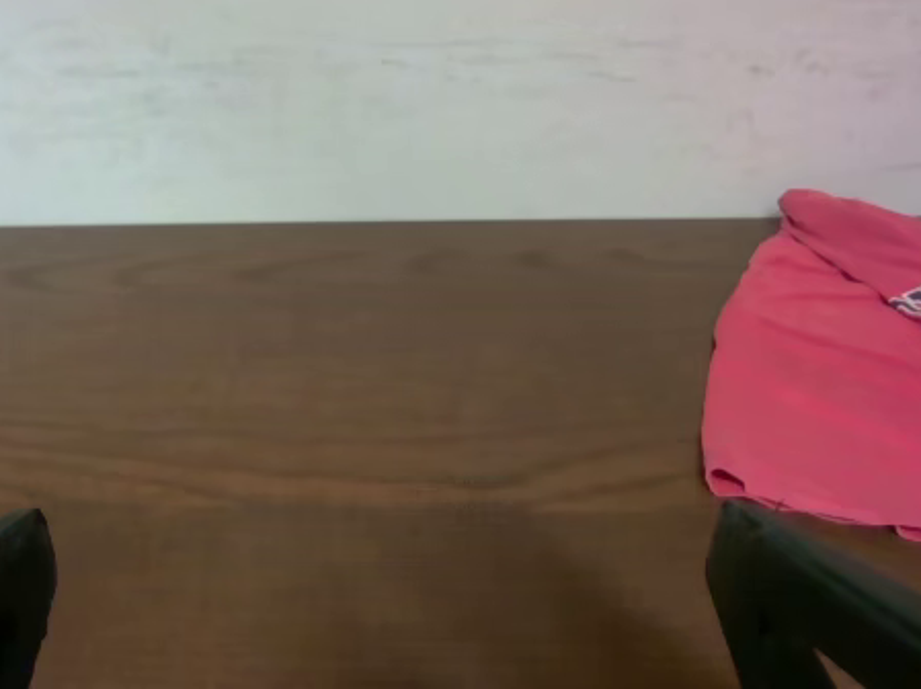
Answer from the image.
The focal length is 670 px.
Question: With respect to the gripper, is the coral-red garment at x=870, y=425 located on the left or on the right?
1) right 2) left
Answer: 1

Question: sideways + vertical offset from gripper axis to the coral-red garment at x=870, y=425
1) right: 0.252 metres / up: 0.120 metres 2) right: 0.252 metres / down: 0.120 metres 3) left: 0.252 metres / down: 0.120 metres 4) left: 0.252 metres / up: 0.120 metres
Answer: 2

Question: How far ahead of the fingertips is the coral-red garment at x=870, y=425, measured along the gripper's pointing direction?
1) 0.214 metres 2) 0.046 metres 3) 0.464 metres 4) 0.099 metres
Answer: 1

